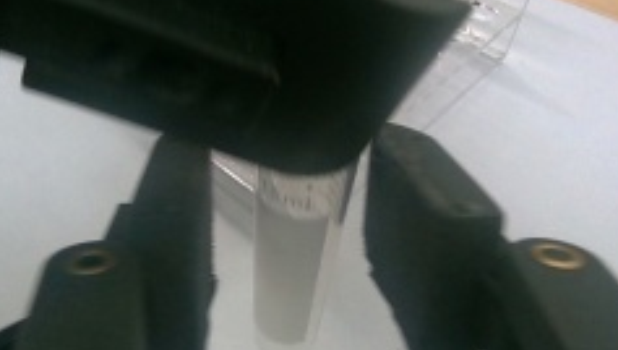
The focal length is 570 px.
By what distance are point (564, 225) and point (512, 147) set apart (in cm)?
4.4

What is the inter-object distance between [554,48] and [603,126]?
6.0 centimetres

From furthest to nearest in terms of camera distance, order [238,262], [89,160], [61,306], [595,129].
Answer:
[595,129], [89,160], [238,262], [61,306]

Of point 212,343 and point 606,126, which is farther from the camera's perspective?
point 606,126

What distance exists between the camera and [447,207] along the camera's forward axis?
7.8cm

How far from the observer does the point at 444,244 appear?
0.077 m

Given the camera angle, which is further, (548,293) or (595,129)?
(595,129)

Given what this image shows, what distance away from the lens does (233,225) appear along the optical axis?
229 millimetres

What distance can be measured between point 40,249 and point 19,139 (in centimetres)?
6.6

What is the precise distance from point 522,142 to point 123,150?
183 millimetres

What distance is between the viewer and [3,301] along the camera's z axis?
0.199m

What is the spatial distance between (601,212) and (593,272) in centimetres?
19.3

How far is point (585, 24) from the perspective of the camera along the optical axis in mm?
336

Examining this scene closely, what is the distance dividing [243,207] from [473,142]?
0.362ft

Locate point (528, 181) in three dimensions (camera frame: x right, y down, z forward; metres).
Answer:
(0.093, 0.003, 0.255)

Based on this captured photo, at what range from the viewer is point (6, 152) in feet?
0.810

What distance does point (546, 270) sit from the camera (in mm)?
72

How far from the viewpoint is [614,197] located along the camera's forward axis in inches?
9.92

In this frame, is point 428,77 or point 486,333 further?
point 428,77

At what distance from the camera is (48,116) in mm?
264

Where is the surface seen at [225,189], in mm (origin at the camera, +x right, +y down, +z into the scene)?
(-36, 6, 241)

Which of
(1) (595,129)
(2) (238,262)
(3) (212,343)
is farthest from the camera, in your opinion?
(1) (595,129)

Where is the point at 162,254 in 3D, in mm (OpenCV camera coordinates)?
(-20, 11, 74)
